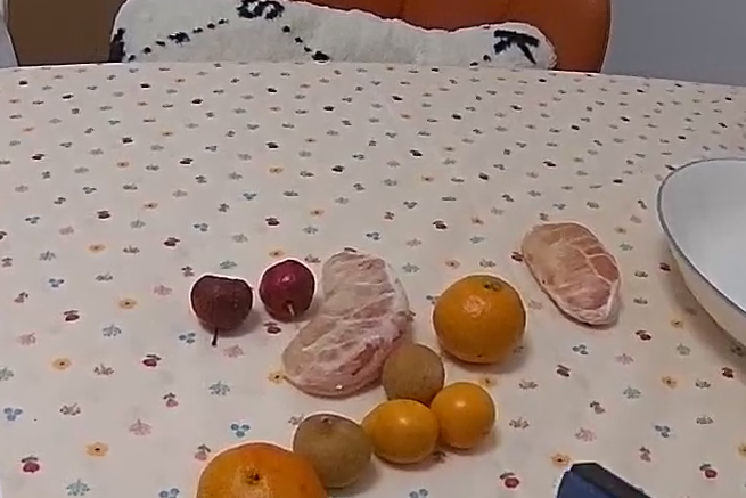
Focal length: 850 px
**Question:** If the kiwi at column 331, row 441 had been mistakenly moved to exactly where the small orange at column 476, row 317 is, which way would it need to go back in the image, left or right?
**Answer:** Left

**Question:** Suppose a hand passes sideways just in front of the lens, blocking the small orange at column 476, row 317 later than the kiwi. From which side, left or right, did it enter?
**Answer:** Left

